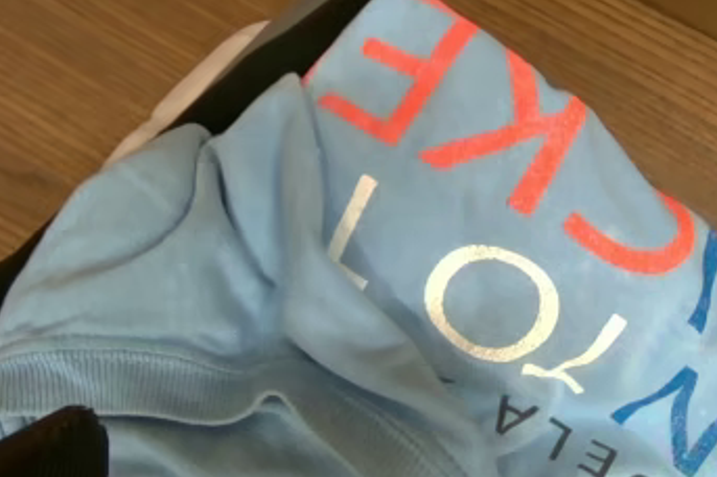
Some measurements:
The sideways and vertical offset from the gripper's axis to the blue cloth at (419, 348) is 0.3 centimeters to the left and 5.2 centimeters down.
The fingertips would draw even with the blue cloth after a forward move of 9.0 centimeters.
